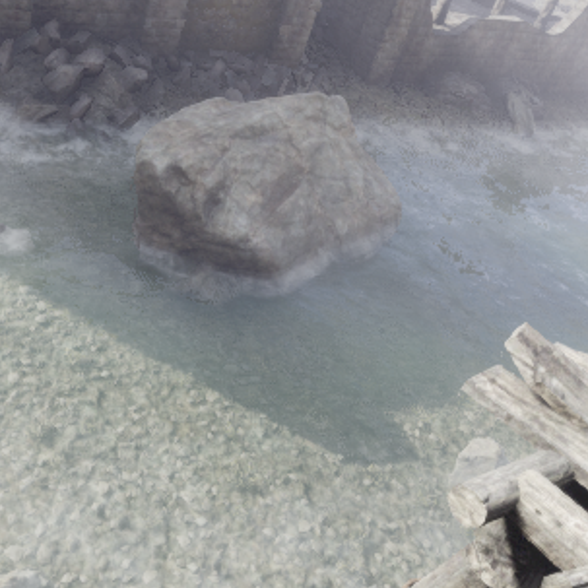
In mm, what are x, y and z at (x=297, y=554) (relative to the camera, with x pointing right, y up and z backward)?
(-46, -3797, -10286)

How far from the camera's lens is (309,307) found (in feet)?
49.8

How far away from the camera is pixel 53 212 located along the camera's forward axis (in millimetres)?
14258

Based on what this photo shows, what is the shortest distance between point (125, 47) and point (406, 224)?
10.6 meters

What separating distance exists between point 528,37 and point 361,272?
1846cm

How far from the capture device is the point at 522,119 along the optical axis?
93.4ft

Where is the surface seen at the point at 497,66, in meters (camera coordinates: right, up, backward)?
(9.27, 10.62, -29.21)

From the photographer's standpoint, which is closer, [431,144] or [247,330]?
[247,330]

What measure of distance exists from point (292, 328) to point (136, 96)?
30.4ft

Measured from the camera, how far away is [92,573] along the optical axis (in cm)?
895

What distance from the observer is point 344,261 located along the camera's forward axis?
16811 millimetres

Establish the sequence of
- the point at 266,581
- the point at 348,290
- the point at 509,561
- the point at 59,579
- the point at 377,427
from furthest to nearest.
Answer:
the point at 348,290 > the point at 377,427 > the point at 266,581 > the point at 59,579 > the point at 509,561

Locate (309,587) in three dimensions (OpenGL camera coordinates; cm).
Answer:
(11, -412, -999)

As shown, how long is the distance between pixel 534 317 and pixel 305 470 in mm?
9362

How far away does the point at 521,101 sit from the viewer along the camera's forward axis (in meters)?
28.9

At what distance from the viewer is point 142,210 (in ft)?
43.5

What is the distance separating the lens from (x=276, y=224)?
1414 cm

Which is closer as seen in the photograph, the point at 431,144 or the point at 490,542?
the point at 490,542

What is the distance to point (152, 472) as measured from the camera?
10.4 m

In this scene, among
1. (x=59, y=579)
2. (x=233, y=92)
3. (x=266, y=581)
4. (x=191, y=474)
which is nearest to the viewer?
(x=59, y=579)

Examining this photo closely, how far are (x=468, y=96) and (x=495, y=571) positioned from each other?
2516 cm

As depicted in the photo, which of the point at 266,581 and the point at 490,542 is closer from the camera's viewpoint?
the point at 490,542

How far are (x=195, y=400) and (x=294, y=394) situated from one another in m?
2.08
